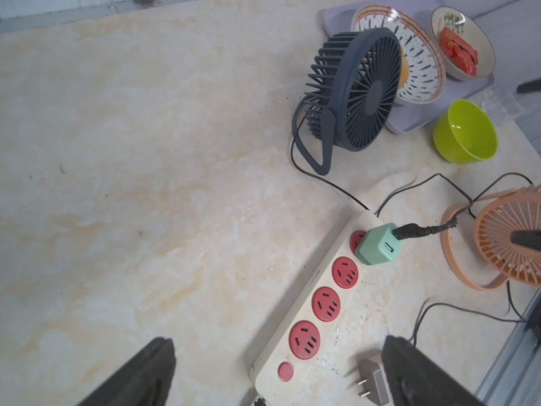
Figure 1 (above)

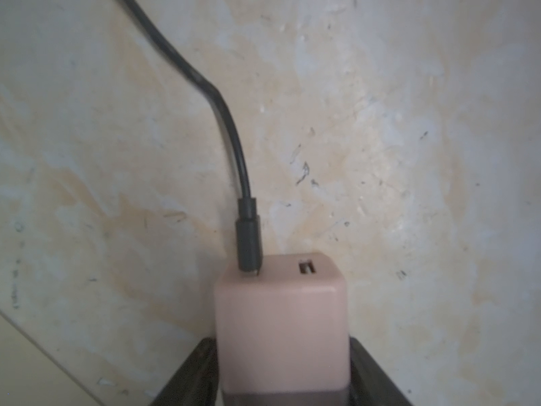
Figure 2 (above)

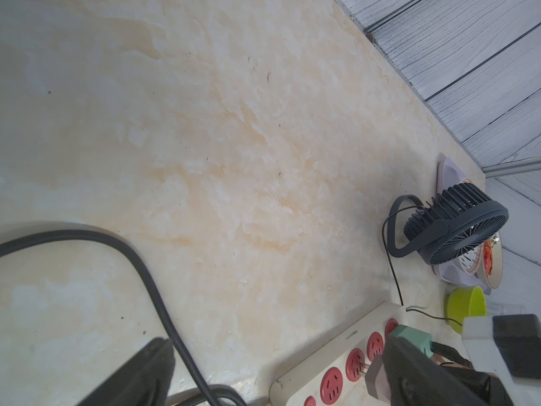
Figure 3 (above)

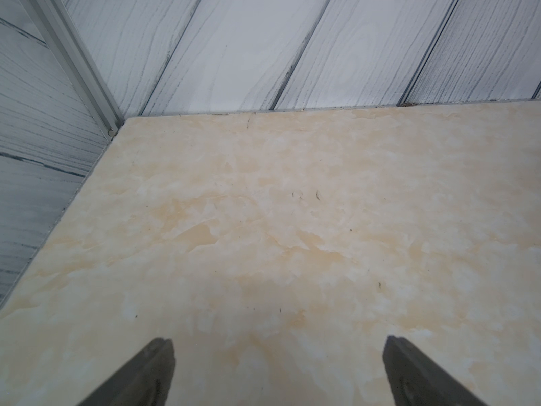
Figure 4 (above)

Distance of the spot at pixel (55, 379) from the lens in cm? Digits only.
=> 15.1
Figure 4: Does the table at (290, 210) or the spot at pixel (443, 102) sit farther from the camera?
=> spot at pixel (443, 102)
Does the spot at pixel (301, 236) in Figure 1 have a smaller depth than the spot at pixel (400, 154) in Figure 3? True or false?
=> true
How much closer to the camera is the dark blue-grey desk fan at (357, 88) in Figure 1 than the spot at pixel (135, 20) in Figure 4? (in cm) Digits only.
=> 4.6
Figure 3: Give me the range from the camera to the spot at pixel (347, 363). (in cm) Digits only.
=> 26.9
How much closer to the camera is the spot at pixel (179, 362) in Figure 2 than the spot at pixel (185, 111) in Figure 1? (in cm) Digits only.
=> 22.0
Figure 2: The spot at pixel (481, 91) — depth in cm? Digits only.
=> 7.6
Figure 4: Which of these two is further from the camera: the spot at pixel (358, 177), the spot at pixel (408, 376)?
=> spot at pixel (358, 177)
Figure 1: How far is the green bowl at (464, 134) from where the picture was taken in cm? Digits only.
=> 43.2
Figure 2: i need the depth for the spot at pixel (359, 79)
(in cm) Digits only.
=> 7.6
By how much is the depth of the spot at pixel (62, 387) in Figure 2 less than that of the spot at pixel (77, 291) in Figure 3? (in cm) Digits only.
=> 7.0
